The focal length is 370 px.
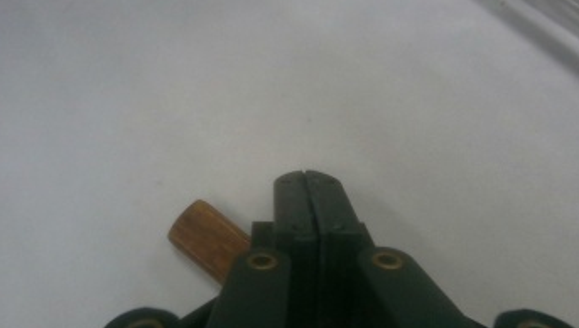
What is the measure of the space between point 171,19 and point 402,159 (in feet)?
0.36

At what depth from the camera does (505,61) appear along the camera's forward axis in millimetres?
133

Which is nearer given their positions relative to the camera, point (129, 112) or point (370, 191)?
point (370, 191)

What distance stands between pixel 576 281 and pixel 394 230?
0.05 meters

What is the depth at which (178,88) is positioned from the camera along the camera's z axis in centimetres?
14.1

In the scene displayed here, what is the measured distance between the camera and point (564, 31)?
0.447ft

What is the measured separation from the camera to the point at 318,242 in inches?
2.94

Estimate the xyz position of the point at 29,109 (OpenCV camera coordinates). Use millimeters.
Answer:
(-105, -22, 143)

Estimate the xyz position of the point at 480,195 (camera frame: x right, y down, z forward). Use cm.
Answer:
(5.8, 1.0, 11.5)

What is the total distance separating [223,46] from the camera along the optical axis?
14.7 cm

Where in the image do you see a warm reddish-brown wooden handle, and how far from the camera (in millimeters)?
[205, 232], 106 millimeters

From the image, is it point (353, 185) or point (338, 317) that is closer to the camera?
point (338, 317)

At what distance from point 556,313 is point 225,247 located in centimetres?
9.1

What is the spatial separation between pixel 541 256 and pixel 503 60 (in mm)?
69

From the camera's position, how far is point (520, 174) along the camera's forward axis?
0.12 metres

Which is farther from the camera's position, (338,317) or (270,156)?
(270,156)

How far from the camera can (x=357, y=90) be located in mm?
134

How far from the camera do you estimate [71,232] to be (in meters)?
0.12
